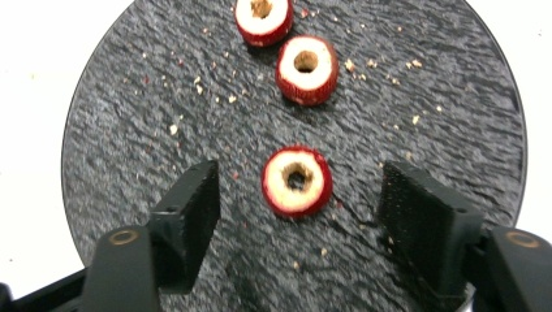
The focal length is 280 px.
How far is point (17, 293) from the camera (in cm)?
15.5
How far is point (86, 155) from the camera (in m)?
0.143
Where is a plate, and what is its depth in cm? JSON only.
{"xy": [163, 130], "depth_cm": 15.0}
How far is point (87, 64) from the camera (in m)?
0.150
